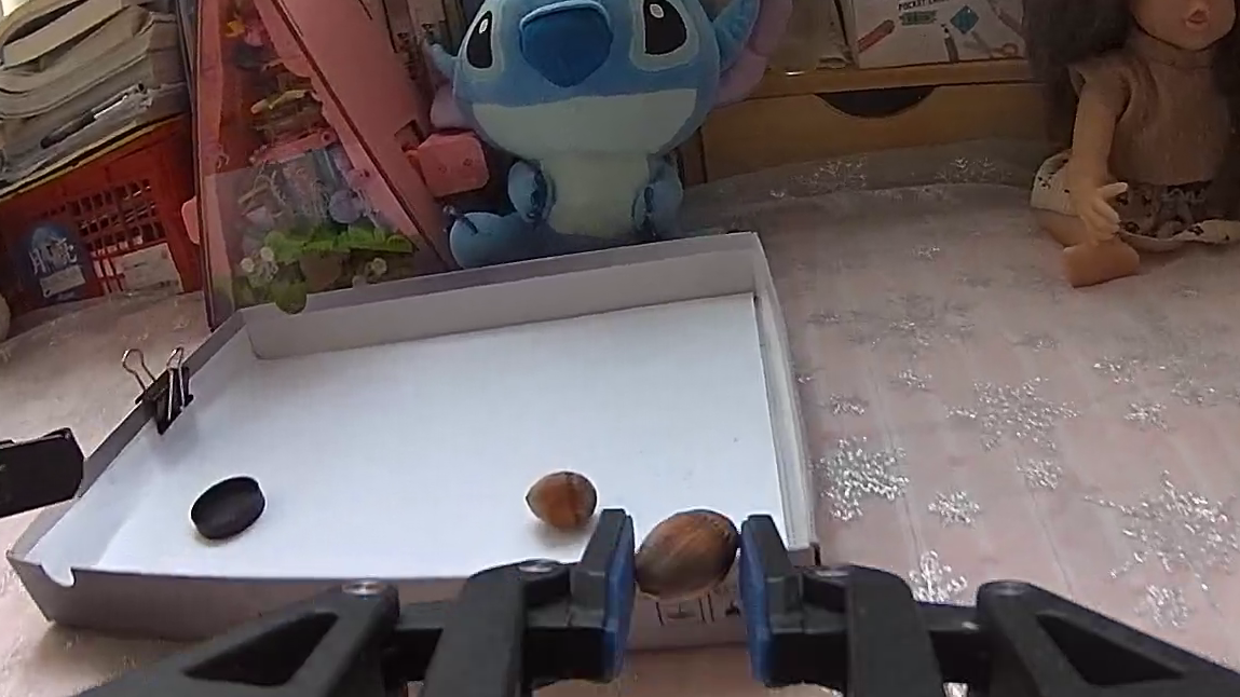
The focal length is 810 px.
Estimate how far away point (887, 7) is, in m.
0.47
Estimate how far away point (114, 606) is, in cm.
22.0
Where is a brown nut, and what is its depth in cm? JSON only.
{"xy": [684, 554], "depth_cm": 14.1}
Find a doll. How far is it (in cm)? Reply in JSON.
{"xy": [1164, 23], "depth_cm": 35.2}
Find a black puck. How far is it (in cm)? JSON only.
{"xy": [229, 509], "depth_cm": 28.3}
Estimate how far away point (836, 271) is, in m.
0.42
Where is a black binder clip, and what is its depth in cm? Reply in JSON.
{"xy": [163, 393], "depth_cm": 33.5}
